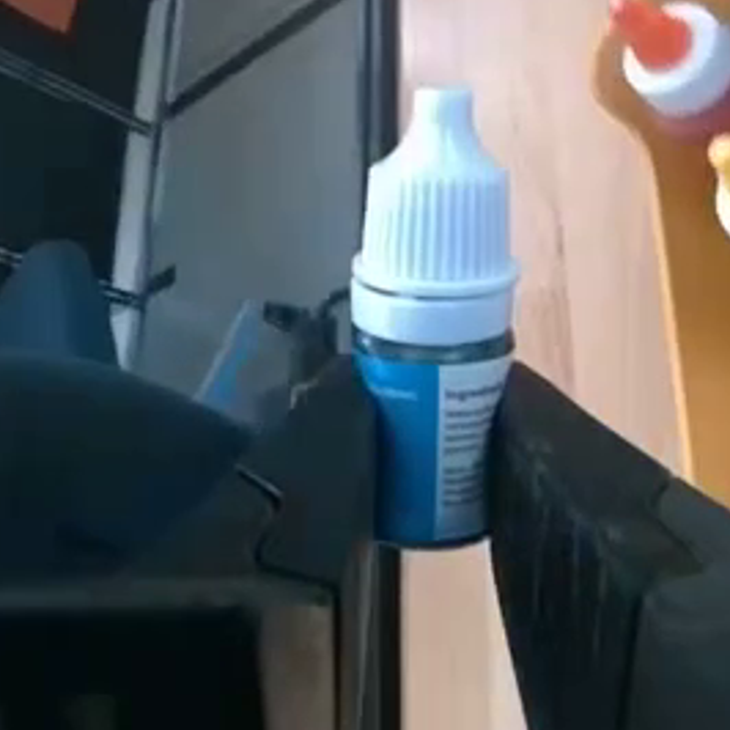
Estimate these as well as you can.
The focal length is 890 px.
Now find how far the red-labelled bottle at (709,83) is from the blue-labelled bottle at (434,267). 0.178 meters
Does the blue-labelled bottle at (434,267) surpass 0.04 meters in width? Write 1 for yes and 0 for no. 0
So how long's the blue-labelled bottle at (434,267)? 0.049 meters
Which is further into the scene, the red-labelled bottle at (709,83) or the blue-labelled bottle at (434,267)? The red-labelled bottle
